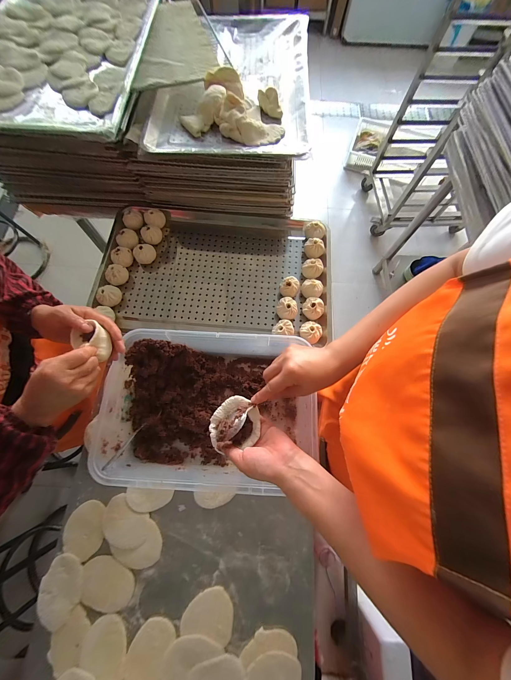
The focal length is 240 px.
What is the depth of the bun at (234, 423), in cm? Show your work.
Endpoints: (241, 396), (241, 448)
Actual span ≈ 8.0 cm
Span in the image = 448 - 396 = 52 px
Distance from the camera = focal length * actual span / span in the image = 240 * 8.0 / 52 = 36.9 cm
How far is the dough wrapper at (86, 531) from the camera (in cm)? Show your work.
Endpoints: (100, 501), (71, 554)
Actual span ≈ 11.6 cm
Span in the image = sqrt((100 - 71)^2 + (554 - 501)^2) = 60 px
Distance from the camera = focal length * actual span / span in the image = 240 * 11.6 / 60 = 46.4 cm
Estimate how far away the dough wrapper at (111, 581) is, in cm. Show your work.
Endpoints: (107, 555), (107, 613)
Actual span ≈ 10.8 cm
Span in the image = 613 - 555 = 58 px
Distance from the camera = focal length * actual span / span in the image = 240 * 10.8 / 58 = 44.7 cm
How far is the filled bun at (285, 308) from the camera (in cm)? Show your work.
Endpoints: (287, 296), (287, 319)
Actual span ≈ 5.6 cm
Span in the image = 319 - 296 = 23 px
Distance from the camera = focal length * actual span / span in the image = 240 * 5.6 / 23 = 58.4 cm
